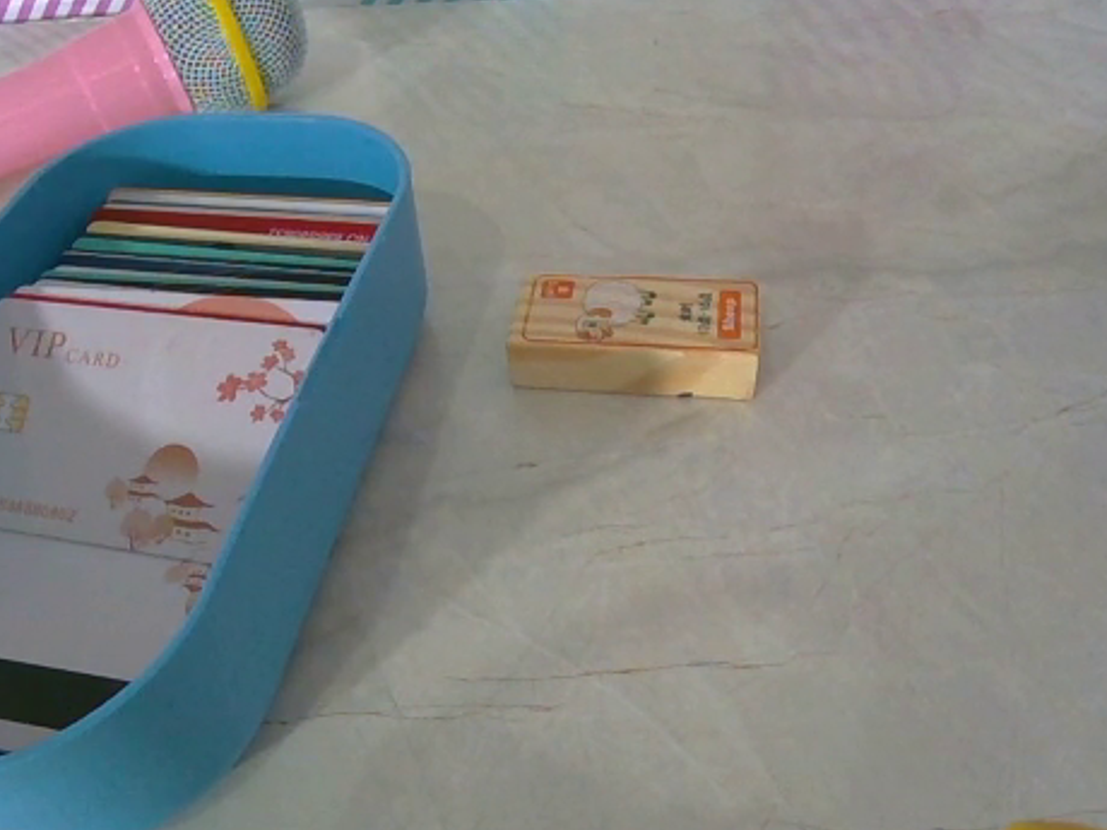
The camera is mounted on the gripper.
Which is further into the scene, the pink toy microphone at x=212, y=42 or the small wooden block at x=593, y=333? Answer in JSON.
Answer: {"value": "pink toy microphone"}
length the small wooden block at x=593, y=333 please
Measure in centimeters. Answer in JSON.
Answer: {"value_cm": 6}
